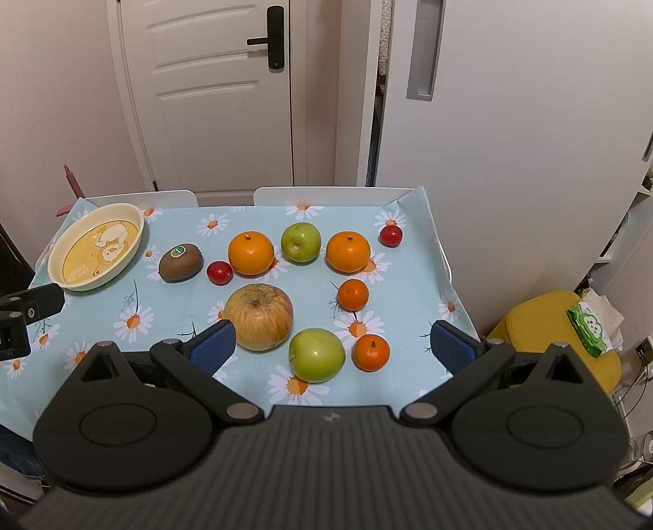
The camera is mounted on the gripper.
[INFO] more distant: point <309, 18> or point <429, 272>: point <309, 18>
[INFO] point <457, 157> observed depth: 0.529 meters
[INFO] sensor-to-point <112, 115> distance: 1.023 meters
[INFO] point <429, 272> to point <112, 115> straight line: 1.448 meters
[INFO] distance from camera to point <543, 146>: 0.502 meters
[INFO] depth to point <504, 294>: 0.872 meters
